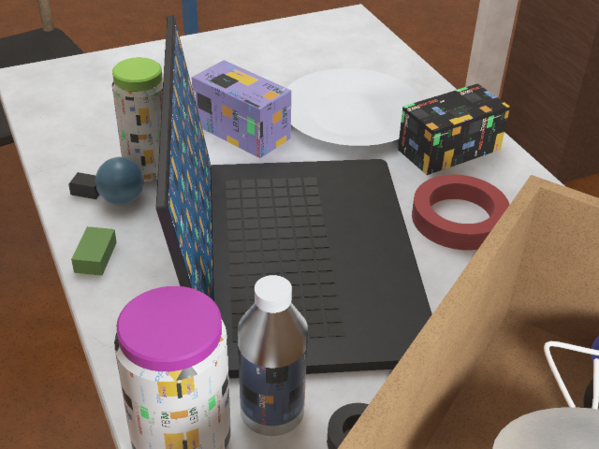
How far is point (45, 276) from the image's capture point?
6.853 ft

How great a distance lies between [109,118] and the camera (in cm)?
114.7

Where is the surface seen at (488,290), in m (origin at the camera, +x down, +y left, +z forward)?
(0.057, -0.164, 0.730)

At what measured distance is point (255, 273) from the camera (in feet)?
2.95

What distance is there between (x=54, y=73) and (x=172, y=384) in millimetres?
739

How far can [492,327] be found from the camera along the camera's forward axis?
82.8 centimetres

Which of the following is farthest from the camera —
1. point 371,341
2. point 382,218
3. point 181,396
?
point 382,218

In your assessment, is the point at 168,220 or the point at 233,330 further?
the point at 233,330

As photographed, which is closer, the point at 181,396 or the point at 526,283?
the point at 181,396

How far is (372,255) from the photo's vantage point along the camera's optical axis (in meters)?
0.93

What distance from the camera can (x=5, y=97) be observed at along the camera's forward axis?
1.18 meters

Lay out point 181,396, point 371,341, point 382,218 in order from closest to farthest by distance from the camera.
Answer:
point 181,396 < point 371,341 < point 382,218

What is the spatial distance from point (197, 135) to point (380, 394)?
468mm

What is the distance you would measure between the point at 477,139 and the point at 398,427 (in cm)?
54.8

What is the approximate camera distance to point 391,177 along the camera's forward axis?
1.06m

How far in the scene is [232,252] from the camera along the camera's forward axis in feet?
3.04

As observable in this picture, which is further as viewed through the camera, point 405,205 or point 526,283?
point 405,205

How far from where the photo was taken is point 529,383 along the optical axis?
0.81 m

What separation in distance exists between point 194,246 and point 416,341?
25.4 centimetres

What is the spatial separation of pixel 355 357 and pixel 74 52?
145.5 centimetres

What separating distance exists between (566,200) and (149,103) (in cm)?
47.7

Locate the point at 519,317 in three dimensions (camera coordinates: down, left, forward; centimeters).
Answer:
(9.6, -22.8, 86.8)

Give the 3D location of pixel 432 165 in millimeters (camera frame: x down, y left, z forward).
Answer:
(-75, -168, 1057)
